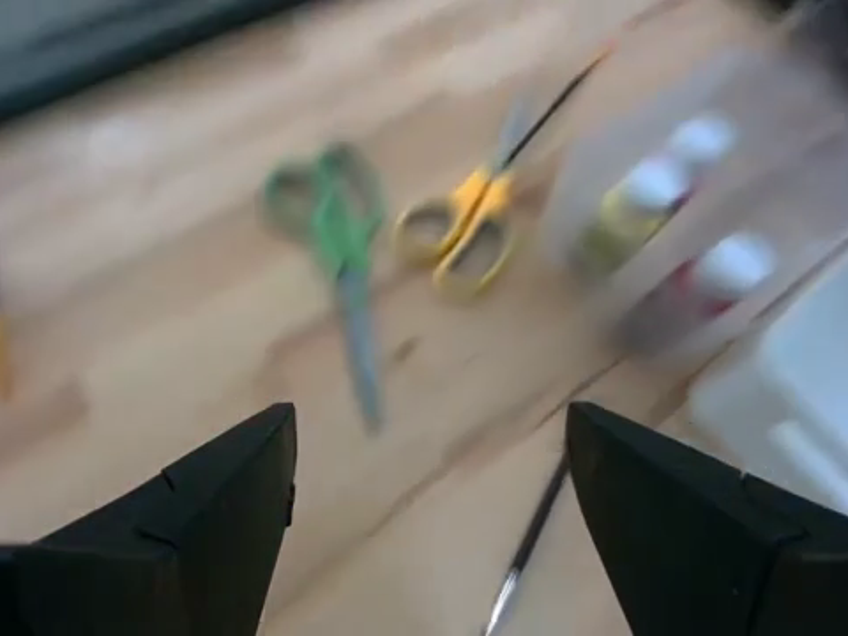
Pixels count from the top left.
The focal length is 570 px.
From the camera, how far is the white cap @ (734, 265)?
27.3 centimeters
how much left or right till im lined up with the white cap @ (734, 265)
15.7 centimeters right
